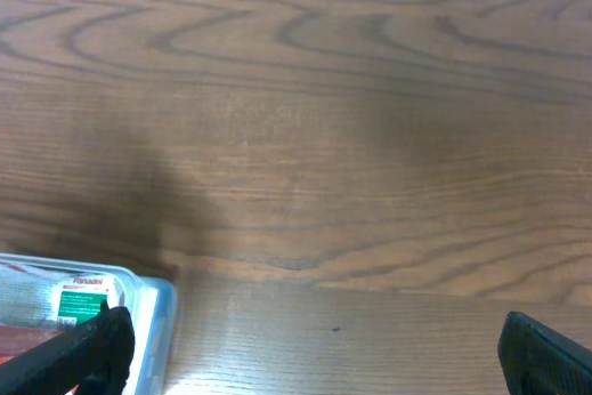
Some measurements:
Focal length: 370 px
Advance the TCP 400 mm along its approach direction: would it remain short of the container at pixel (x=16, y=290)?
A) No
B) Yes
A
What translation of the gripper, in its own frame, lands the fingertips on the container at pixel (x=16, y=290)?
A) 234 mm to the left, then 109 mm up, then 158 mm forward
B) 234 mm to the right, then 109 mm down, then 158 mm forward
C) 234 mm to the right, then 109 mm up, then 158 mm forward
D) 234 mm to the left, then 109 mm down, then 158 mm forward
D
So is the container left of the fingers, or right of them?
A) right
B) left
B
